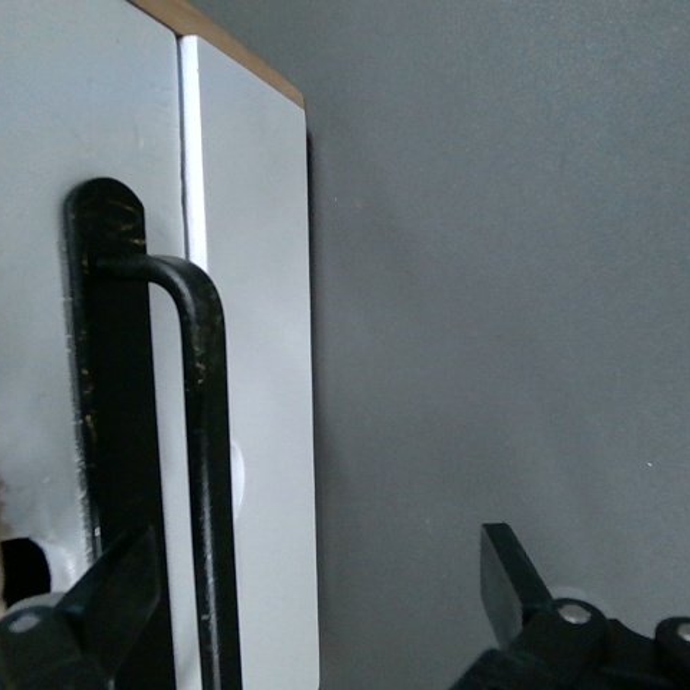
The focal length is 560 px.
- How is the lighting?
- Dim and fairly even
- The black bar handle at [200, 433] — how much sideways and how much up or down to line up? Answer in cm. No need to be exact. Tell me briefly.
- Move 3cm left and 4cm up to align with the black bar handle at [200, 433].
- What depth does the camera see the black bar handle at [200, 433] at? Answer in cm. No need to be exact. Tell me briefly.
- It's roughly 15cm from the lens.
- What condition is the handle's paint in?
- The handle's paint is scratched and worn.
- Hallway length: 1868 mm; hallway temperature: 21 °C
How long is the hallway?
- The hallway is 1868 mm long.
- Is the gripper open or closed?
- The gripper is open.
